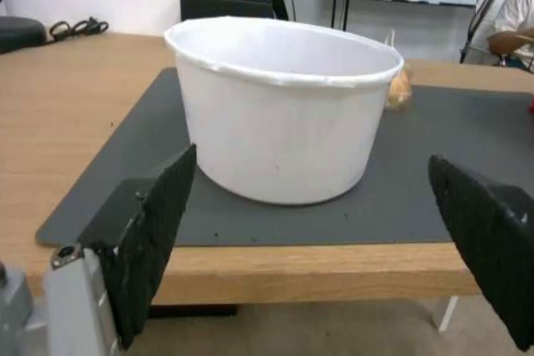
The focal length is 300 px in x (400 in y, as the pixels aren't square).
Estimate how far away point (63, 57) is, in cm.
55.1
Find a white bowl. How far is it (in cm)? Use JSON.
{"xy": [281, 107], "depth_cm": 21.9}
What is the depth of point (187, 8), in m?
0.647
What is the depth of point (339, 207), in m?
0.273
